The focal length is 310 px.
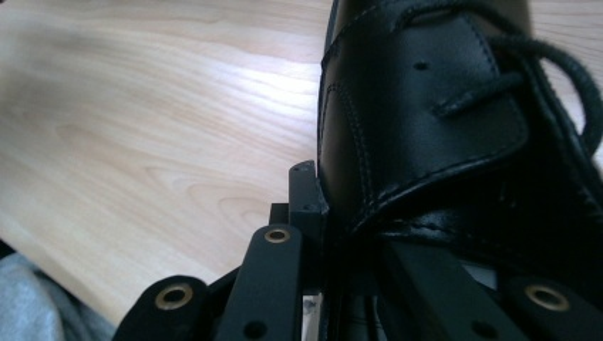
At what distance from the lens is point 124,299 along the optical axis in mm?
247

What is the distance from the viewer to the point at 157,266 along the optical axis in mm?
238

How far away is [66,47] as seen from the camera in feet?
1.001

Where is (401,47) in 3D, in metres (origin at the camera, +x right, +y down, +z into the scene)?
(0.028, -0.034, 0.085)

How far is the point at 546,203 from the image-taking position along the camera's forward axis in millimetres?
69

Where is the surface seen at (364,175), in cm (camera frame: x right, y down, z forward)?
(1.6, 0.1, 7.6)

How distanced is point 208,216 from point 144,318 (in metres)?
0.177

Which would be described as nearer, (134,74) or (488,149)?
(488,149)

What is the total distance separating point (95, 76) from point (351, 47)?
0.283m

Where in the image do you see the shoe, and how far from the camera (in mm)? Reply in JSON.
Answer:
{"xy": [427, 121], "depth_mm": 74}

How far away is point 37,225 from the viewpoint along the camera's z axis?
0.969ft

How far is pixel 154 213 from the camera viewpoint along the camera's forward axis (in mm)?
244

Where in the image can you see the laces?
(534,46)

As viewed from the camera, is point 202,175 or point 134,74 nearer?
point 202,175

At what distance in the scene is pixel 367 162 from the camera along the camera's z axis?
7.7 centimetres

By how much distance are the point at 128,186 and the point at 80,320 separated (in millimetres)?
119

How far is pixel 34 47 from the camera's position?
324 mm

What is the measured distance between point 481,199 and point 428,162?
1.6cm

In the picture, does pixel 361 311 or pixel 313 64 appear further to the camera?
pixel 313 64
